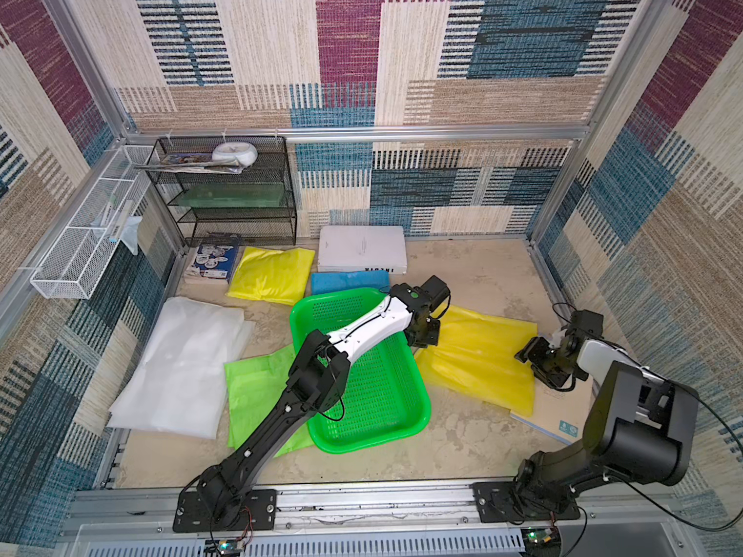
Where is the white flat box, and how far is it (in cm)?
(341, 248), 116.1 cm
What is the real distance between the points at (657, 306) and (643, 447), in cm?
48.0
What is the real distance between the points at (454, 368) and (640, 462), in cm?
47.8
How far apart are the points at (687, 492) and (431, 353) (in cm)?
55.6
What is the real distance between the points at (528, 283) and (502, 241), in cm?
18.4
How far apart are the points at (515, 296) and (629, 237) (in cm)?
31.8
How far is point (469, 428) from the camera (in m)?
0.852
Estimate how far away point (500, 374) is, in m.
0.900
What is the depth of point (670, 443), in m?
0.445
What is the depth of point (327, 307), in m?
0.960
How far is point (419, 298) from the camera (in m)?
0.753
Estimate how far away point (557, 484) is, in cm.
61.2
